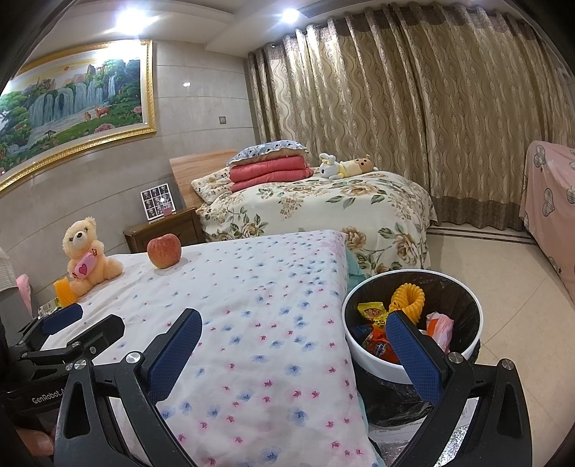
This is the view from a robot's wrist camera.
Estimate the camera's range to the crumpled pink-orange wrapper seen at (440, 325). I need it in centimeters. 24.6 centimeters
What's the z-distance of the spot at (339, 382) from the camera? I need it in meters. 0.168 meters
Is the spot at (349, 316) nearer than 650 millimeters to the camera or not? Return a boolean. true
